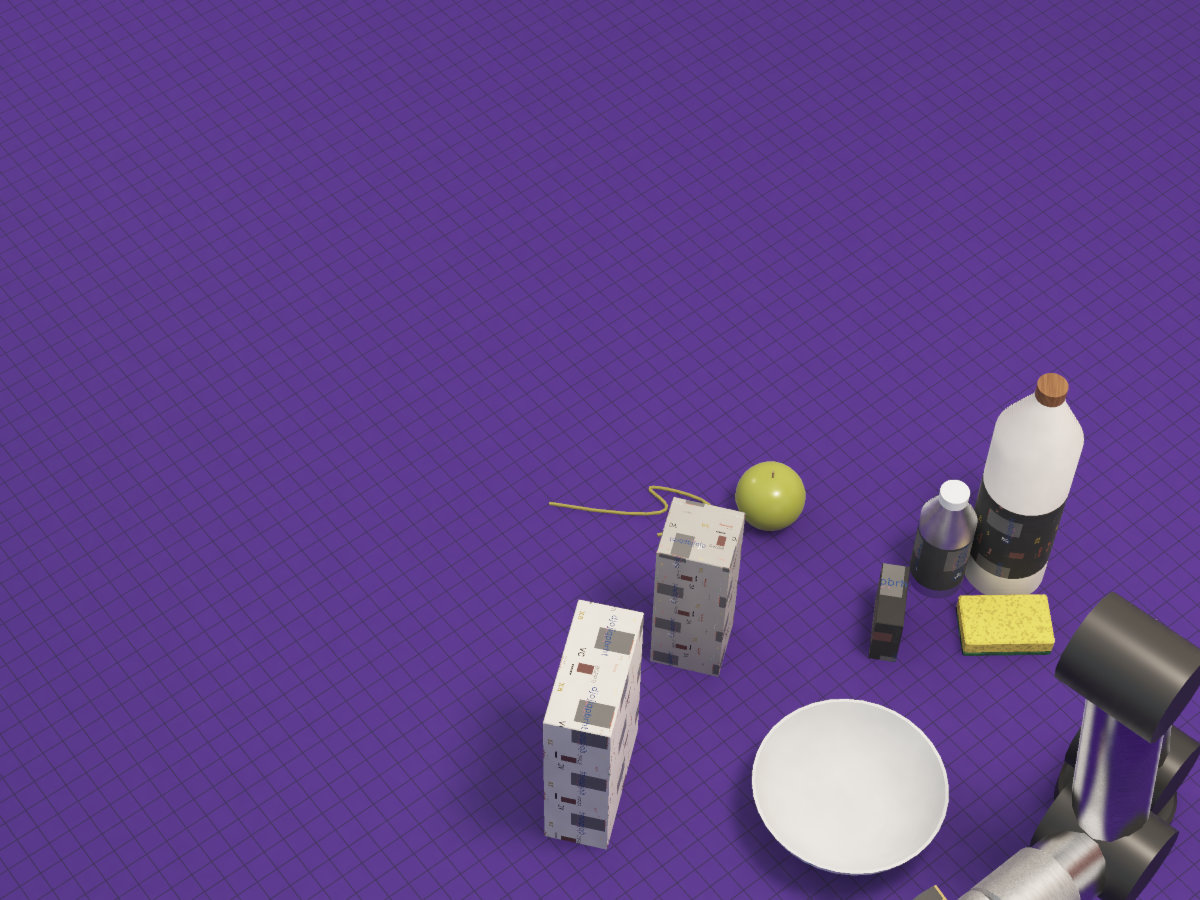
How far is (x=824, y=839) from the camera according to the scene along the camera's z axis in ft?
7.32

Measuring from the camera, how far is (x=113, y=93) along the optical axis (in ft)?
9.35

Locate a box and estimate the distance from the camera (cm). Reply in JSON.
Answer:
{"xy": [592, 723], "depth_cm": 205.8}

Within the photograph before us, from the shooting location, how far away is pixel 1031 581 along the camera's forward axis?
239.2 centimetres

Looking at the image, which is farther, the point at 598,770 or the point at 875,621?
the point at 875,621

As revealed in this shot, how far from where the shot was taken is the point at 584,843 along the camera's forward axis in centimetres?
222.7

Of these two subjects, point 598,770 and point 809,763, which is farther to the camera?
point 809,763

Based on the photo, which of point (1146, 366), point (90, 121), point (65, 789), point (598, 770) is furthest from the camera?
point (90, 121)

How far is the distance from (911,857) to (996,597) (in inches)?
13.54

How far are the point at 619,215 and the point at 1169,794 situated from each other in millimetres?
983

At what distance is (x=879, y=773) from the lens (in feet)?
7.45

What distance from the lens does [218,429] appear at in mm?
2533

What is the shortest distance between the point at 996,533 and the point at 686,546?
0.35 m

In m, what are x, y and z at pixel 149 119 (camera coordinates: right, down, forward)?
(-0.561, -0.412, 2.822)

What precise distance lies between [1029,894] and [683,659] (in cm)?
52.1

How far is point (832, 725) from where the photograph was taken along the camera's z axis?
7.460ft

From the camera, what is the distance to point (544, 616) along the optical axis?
7.839 ft

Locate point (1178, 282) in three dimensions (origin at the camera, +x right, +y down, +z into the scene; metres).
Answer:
(0.685, -0.198, 2.682)
